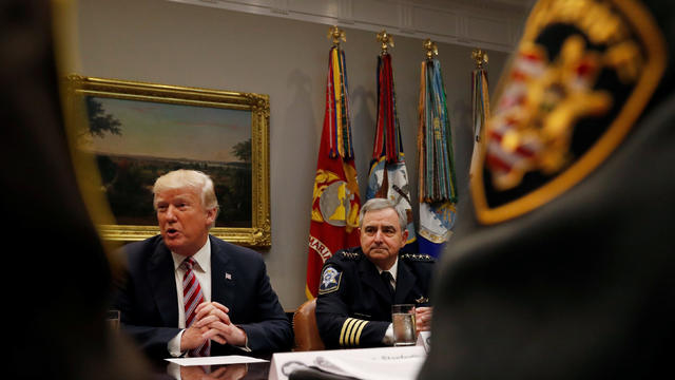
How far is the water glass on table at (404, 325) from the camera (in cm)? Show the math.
Edges: (402, 304), (405, 345)
Physical size: about 16.4 cm
Apparent size = sqrt((405 - 402)^2 + (345 - 304)^2) = 41 px
Focal length: about 640 px
Depth = focal length * physical size / apparent size = 640 * 16.4 / 41 = 256.0 cm
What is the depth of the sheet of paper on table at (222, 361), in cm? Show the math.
Edges: (170, 362), (262, 358)
Physical size: about 33.1 cm
Apparent size = sqrt((262 - 170)^2 + (362 - 358)^2) = 92 px
Depth = focal length * physical size / apparent size = 640 * 33.1 / 92 = 230.3 cm
